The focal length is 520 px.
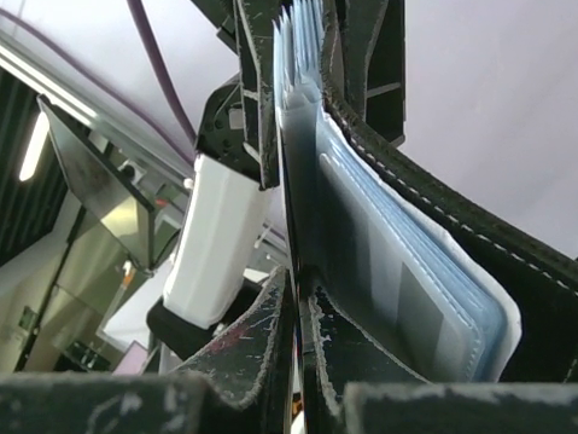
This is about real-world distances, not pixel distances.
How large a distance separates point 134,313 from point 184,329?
358.2cm

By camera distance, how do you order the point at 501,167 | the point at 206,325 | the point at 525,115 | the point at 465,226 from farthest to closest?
the point at 501,167 → the point at 525,115 → the point at 206,325 → the point at 465,226

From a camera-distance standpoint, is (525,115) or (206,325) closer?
(206,325)

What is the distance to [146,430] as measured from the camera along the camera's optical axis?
0.105ft

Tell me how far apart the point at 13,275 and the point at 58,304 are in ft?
1.73

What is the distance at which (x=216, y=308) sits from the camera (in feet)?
1.52

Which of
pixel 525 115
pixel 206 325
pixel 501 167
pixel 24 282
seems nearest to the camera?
pixel 206 325

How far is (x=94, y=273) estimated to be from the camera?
464.9 cm

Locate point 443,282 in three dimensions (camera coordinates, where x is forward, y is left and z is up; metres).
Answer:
(0.087, -0.026, -0.011)

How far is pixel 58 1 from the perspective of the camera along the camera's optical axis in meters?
0.74

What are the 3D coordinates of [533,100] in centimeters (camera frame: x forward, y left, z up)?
(59.6, -28.9, 13.6)

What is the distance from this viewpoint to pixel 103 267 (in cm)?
460.2

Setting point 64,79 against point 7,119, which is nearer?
point 64,79

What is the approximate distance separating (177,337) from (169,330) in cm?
1.0

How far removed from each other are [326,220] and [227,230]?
0.927ft

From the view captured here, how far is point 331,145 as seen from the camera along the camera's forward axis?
0.366 ft

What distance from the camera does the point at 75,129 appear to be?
658 mm

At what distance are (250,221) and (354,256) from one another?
11.31 inches

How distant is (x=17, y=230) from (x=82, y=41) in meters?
4.13

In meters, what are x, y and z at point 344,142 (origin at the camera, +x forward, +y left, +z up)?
(0.104, -0.011, 0.015)

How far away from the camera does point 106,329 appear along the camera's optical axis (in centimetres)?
381.4

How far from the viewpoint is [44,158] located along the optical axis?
13.386 feet

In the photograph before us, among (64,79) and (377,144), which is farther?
(64,79)
